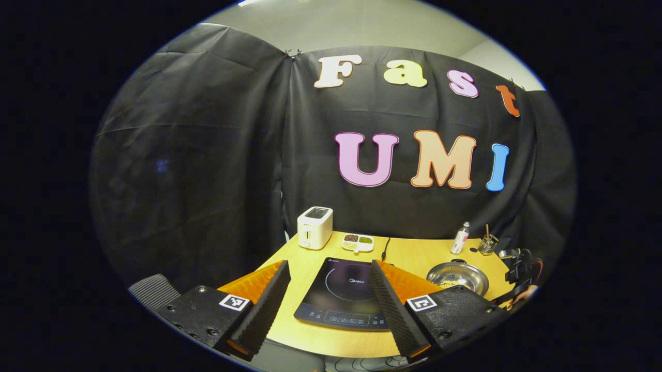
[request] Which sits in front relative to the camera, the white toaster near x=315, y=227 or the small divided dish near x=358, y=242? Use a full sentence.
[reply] From the camera's viewpoint, the closer of the white toaster near x=315, y=227 and the small divided dish near x=358, y=242 is the white toaster.
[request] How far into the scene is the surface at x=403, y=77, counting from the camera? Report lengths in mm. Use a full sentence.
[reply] From where the picture was taken, the surface at x=403, y=77 is about 646 millimeters away.
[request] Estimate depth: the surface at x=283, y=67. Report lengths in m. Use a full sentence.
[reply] The surface at x=283, y=67 has a depth from the camera of 0.765 meters.
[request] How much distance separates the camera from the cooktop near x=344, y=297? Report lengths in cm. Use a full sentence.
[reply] The distance from the camera to the cooktop near x=344, y=297 is 37.6 centimeters.
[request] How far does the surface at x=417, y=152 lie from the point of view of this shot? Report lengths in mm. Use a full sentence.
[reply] The estimated depth of the surface at x=417, y=152 from the camera is 703 millimeters.
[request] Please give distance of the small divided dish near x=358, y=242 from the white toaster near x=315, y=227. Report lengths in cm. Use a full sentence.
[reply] The real-world distance between the small divided dish near x=358, y=242 and the white toaster near x=315, y=227 is approximately 26.0 centimeters.
